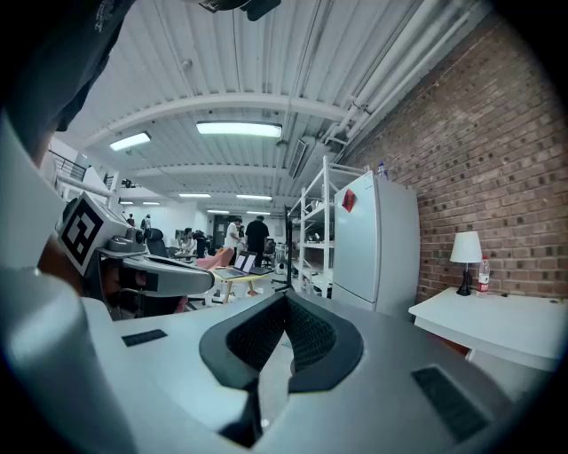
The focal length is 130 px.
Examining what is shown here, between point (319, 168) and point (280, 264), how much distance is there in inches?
112.98

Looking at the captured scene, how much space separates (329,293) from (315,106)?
219.4 cm

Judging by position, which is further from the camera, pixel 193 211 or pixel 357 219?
pixel 193 211

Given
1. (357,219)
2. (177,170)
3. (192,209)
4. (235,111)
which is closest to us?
(357,219)

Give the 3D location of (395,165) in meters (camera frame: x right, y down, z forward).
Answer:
(1.128, -0.622, 1.086)

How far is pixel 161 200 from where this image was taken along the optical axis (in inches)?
163.25

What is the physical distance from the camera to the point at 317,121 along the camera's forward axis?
1761mm

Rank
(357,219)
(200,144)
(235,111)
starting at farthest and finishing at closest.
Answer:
(200,144) → (235,111) → (357,219)

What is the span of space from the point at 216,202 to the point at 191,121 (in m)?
2.969

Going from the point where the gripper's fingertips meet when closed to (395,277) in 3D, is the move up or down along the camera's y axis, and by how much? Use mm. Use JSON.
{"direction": "down", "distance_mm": 286}

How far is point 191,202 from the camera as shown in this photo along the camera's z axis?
437.7 cm

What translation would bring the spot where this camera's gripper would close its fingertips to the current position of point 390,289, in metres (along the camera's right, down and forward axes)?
(0.693, 0.362, 0.589)

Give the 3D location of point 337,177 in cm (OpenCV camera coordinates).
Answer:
(62.1, -57.3, 149.4)

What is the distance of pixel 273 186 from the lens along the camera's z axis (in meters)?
3.712

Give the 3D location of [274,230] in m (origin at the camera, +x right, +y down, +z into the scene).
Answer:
(-0.359, 0.171, 4.435)

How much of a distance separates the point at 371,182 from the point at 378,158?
0.952 m

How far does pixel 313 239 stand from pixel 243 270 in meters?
1.024

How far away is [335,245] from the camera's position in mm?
1162

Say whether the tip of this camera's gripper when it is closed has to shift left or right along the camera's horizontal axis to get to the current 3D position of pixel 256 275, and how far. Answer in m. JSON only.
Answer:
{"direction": "left", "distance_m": 0.253}

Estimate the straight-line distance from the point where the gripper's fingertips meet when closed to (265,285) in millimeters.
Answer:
3007

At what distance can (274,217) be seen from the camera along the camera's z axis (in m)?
4.471

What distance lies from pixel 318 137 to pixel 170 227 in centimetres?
555.4

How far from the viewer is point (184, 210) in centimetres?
430.9

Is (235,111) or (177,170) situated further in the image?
(177,170)

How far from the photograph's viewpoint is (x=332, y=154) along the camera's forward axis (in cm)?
205.5

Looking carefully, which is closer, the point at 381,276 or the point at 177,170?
the point at 381,276

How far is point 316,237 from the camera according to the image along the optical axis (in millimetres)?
1694
